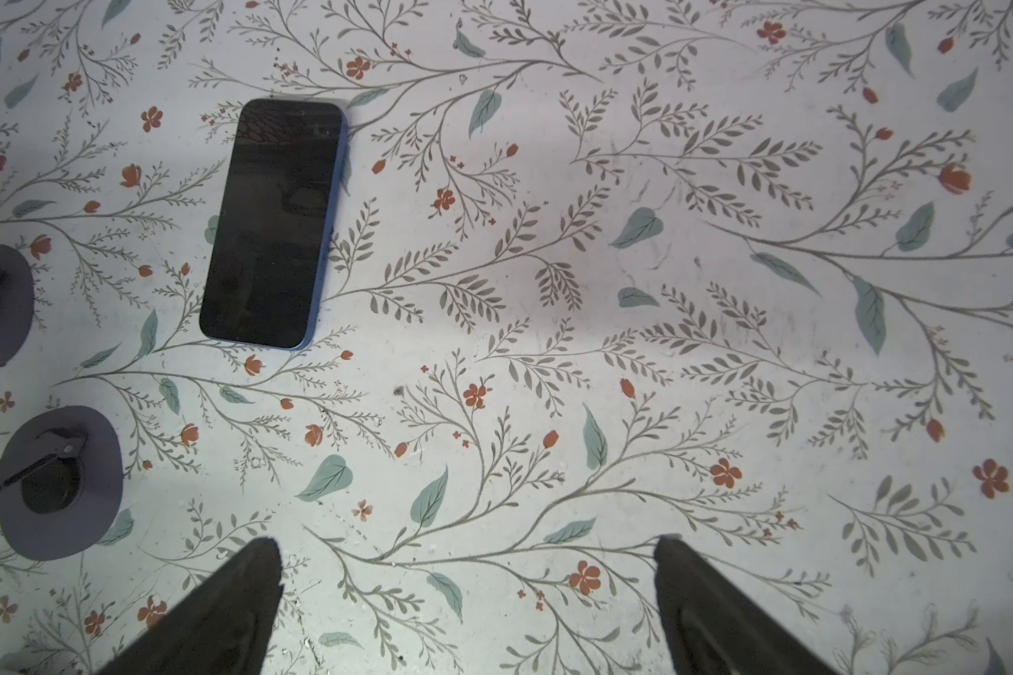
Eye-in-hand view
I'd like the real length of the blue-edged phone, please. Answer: 14.5 cm
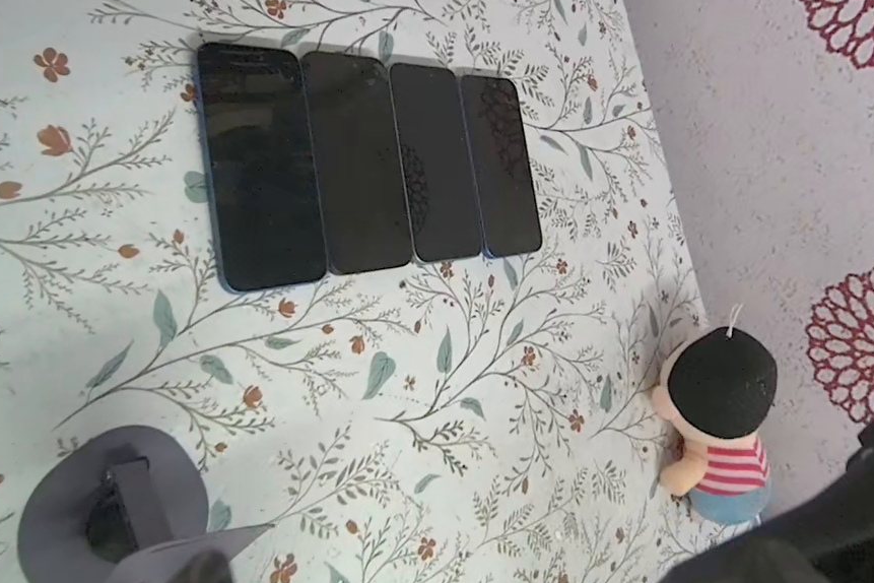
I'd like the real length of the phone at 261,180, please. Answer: 14.5 cm
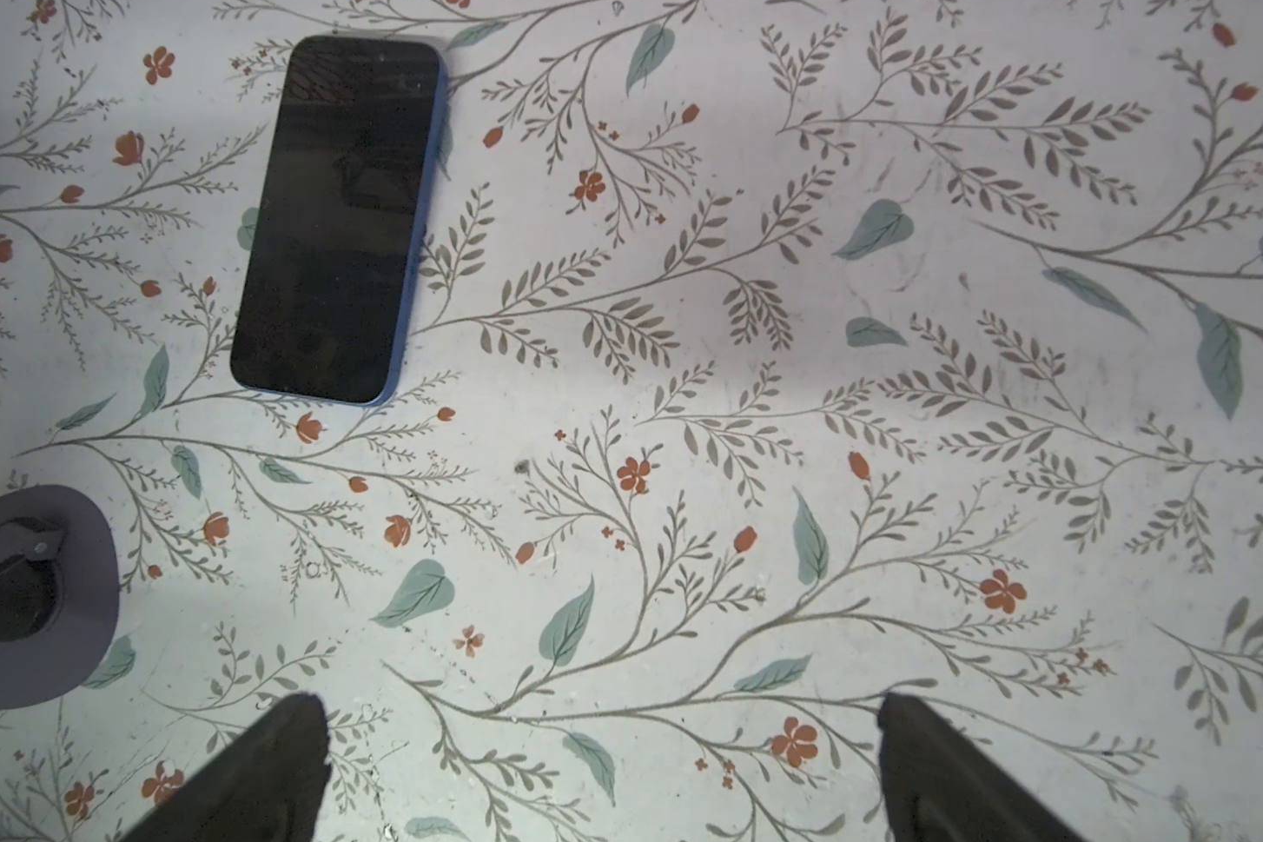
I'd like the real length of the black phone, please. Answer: 14.5 cm
